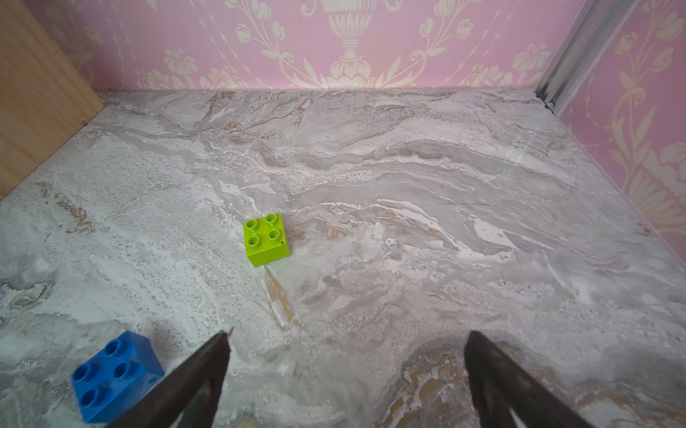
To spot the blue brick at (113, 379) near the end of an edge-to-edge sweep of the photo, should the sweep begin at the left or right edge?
right

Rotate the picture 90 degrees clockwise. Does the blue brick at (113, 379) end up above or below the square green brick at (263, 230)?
above

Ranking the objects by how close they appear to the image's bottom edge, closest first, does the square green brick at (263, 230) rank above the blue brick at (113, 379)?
no

